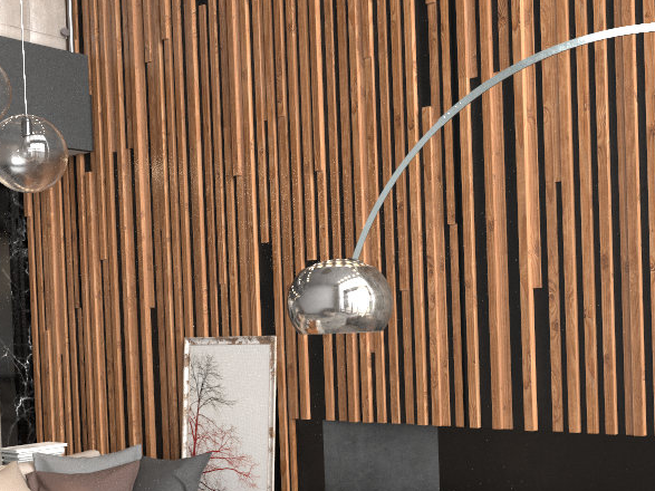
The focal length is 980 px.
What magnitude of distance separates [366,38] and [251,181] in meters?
1.03

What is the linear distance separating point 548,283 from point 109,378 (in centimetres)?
314

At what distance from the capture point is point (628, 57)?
4027 millimetres

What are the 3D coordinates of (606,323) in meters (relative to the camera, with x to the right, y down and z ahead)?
(1.17, 0.32, 4.04)

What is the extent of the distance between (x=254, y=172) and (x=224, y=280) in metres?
0.63

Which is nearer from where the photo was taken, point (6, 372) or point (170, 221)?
point (170, 221)

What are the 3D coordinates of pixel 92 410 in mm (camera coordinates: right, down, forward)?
(-1516, 1064, 6320)

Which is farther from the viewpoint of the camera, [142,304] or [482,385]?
[142,304]

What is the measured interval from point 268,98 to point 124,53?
129cm

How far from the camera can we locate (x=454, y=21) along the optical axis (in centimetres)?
463

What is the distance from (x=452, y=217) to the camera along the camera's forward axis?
15.0ft

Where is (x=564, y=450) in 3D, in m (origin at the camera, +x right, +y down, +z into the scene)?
(1.16, 1.00, 4.65)

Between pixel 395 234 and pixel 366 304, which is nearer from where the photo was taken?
pixel 366 304

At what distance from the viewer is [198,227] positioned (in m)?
5.69

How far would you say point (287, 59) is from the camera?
17.4 ft

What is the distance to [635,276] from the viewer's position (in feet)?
13.0

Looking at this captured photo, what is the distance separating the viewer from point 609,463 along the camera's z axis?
4490mm

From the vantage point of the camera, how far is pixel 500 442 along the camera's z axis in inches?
192

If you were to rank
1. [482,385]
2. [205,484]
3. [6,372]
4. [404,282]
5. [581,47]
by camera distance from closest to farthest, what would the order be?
[581,47] → [482,385] → [404,282] → [205,484] → [6,372]

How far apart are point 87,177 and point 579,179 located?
3.41 m

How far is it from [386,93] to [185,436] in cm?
229

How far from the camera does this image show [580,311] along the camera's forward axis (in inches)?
163

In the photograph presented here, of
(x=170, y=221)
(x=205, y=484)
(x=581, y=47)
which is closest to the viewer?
(x=581, y=47)
